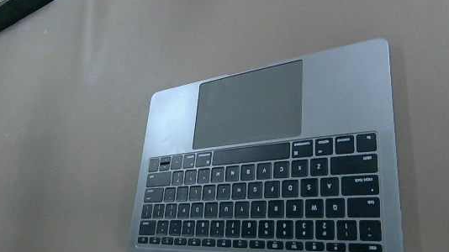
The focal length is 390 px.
The black keyboard at (x=296, y=195) less wide than 80mm? -> no
